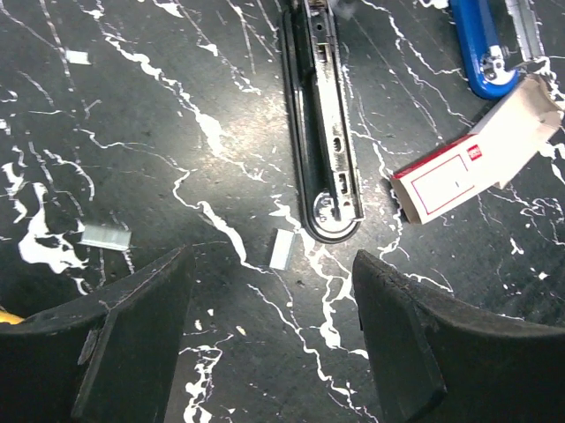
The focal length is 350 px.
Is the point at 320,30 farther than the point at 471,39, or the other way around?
the point at 471,39

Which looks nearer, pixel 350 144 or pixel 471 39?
pixel 350 144

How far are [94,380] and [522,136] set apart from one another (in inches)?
11.94

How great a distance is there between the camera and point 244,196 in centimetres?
23.1

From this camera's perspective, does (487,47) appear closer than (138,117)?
No

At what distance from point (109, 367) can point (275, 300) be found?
0.168m

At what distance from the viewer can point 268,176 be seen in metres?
0.233

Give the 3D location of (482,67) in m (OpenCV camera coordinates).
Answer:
(0.148, -0.105, 0.245)

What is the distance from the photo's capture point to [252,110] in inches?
9.01

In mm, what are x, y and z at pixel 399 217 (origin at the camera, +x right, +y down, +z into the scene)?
(89, 2, 249)

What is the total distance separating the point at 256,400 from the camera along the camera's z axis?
0.783 feet

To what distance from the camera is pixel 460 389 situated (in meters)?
0.062

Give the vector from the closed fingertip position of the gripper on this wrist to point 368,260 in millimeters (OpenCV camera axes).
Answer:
(35, -2, -24)

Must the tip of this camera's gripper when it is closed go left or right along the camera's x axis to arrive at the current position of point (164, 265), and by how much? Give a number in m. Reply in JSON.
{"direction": "left", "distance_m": 0.036}

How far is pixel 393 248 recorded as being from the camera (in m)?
0.250

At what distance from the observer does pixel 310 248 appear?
0.240 m

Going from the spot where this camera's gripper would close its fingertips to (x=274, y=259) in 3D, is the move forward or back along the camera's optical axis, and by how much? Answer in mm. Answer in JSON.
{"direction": "forward", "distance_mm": 86}

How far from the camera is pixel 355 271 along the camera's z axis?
0.142m

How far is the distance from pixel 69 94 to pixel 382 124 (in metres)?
0.205

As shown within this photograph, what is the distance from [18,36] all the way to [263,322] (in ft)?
0.769

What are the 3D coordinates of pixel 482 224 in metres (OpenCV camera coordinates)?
(0.157, 0.008, 0.261)

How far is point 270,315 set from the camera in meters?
0.237

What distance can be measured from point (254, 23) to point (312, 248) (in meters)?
0.155

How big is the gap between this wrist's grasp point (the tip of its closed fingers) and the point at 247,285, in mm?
91

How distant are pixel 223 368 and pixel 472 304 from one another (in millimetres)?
192
